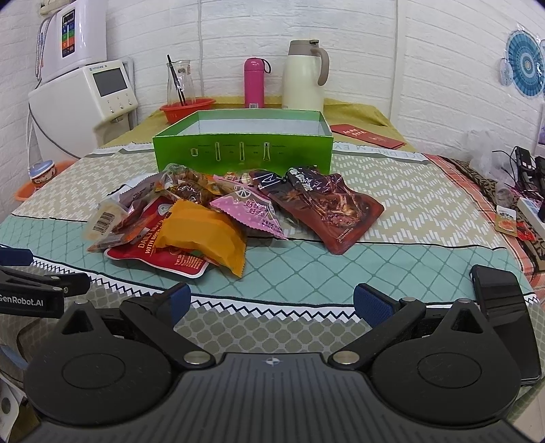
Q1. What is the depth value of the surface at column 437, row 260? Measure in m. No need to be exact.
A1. 0.23

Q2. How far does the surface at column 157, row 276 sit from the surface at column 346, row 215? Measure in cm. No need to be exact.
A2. 21

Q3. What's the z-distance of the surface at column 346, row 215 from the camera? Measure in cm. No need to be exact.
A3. 28

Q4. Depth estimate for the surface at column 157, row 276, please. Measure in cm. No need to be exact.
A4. 22

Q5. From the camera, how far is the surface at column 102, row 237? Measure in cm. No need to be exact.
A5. 22

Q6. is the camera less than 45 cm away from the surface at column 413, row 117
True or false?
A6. False

